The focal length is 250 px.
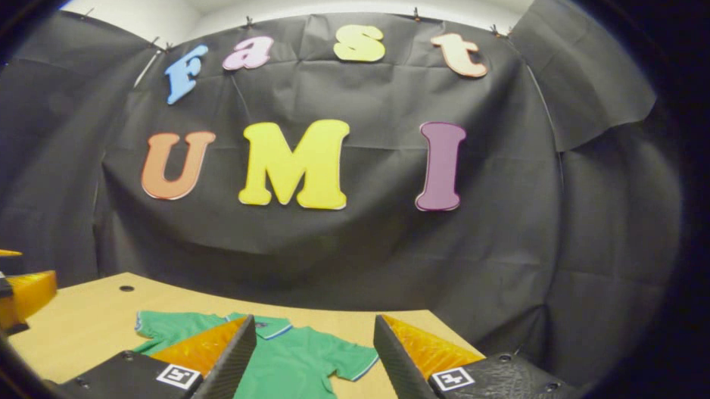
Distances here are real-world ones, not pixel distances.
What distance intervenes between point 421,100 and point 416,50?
0.946 ft

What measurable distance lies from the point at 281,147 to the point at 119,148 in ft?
2.64

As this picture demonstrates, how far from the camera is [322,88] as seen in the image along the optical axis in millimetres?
746

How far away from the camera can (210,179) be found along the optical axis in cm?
71.6

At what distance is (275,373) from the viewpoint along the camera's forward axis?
32.3 centimetres

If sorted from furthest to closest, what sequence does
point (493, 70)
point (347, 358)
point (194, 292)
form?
point (493, 70), point (194, 292), point (347, 358)

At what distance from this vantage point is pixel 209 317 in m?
0.47

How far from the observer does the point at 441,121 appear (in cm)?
70.9

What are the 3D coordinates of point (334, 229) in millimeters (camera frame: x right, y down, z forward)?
(-61, 99, 707)

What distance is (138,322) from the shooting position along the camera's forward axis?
1.023 ft

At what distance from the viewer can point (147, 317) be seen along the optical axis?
13.75 inches

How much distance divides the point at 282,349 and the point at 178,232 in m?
0.60

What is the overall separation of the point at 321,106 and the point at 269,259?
0.59 metres

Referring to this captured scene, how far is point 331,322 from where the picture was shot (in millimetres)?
595

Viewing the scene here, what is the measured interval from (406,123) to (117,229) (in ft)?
4.04

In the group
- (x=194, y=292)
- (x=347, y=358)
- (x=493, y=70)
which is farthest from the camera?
(x=493, y=70)

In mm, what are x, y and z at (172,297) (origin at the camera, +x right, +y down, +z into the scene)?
(-563, 352, 534)

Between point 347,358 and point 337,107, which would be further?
point 337,107

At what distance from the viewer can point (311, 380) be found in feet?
1.05

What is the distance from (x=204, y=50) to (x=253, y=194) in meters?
0.93

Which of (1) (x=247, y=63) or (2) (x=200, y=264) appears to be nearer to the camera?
(2) (x=200, y=264)

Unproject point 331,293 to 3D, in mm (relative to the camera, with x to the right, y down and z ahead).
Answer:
(-67, 344, 722)

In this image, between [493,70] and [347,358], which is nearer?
[347,358]
